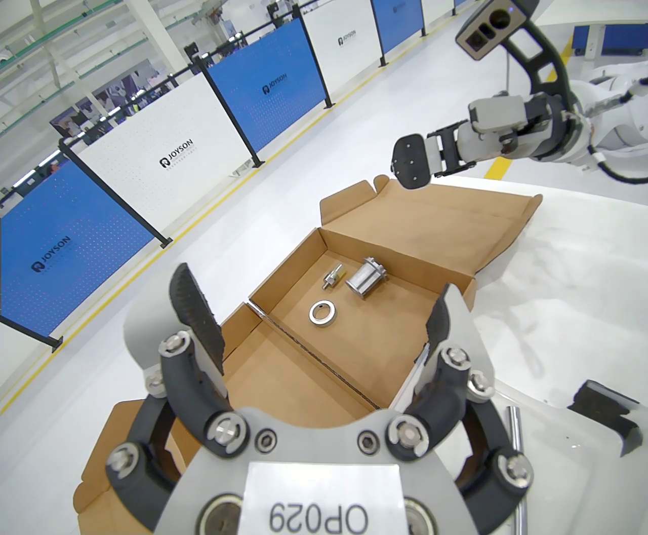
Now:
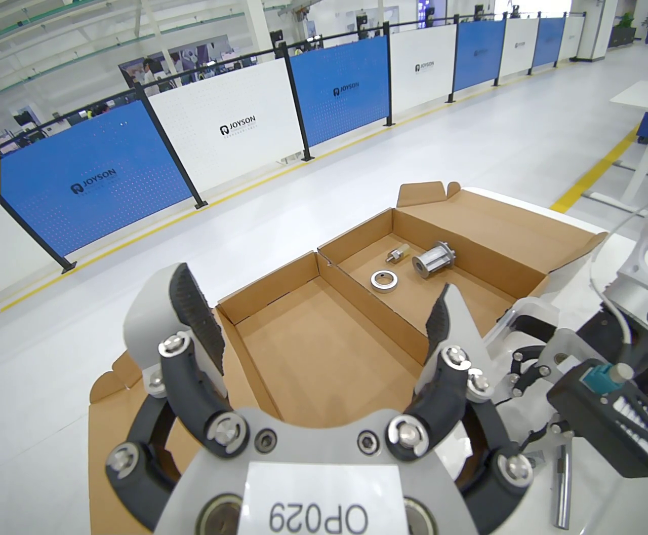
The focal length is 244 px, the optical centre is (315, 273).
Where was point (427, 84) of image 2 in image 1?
[356, 53]
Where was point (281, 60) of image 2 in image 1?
[200, 74]
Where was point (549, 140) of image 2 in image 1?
[489, 78]
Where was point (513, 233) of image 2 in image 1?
[442, 224]
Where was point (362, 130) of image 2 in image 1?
[305, 119]
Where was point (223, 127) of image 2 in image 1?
[162, 160]
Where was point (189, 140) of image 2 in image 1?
[133, 183]
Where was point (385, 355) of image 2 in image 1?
[331, 404]
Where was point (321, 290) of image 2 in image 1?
[265, 338]
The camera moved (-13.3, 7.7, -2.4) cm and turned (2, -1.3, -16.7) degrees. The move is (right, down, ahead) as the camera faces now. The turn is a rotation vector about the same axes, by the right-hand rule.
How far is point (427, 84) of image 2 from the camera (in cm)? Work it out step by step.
Match in image 1: (356, 53)
Lens distortion: too large to triangulate
Depth ~ 348.7 cm
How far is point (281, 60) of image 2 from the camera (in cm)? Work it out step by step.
Match in image 1: (200, 74)
Lens distortion: too large to triangulate
Depth ~ 237.7 cm
